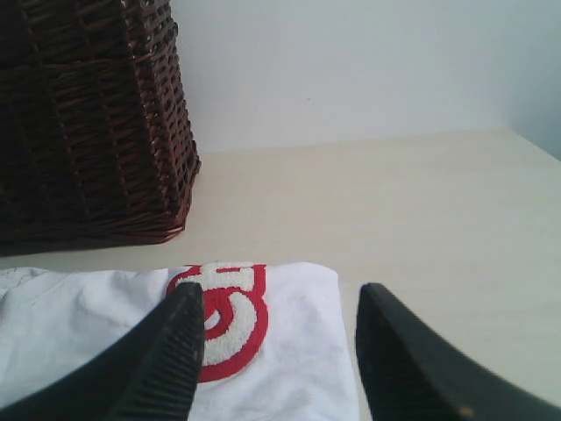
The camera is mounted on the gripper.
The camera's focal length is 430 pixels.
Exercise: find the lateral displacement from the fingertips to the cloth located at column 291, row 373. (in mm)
right 10 millimeters

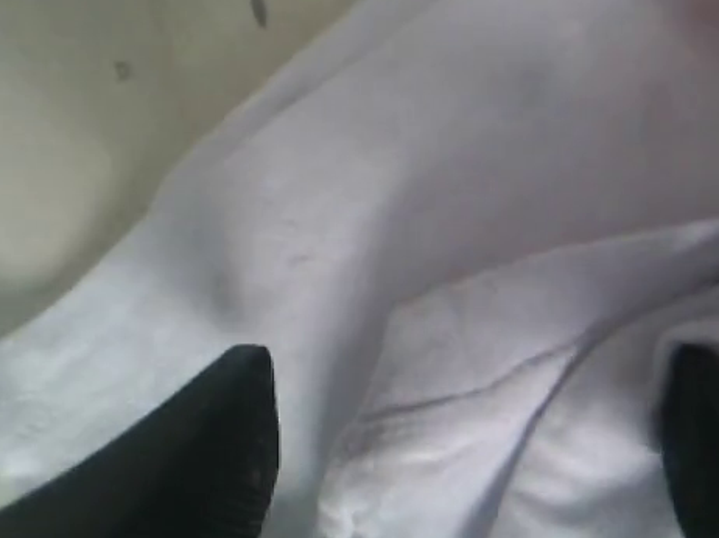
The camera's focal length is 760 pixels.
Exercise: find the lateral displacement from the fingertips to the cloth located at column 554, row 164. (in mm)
right 15 millimeters

